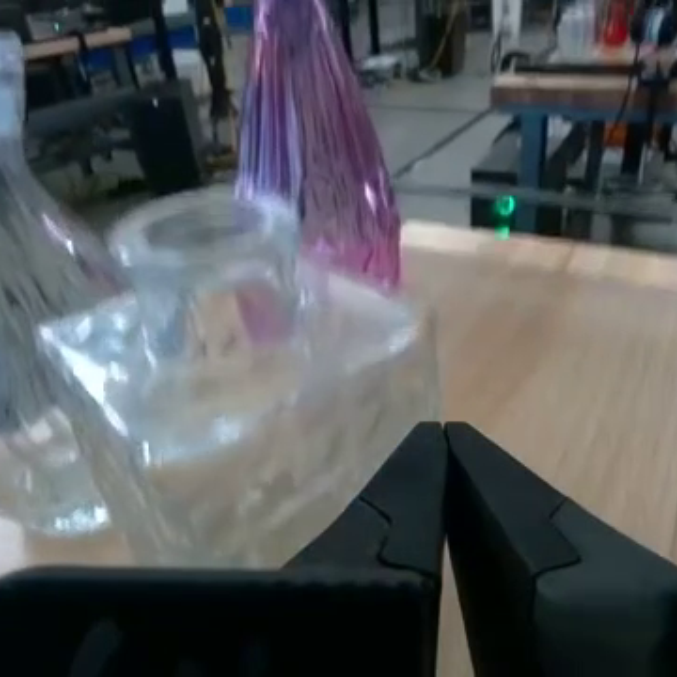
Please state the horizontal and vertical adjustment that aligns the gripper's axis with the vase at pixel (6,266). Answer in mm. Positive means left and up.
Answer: 92, 27
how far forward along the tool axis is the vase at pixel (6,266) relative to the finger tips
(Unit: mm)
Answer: 29
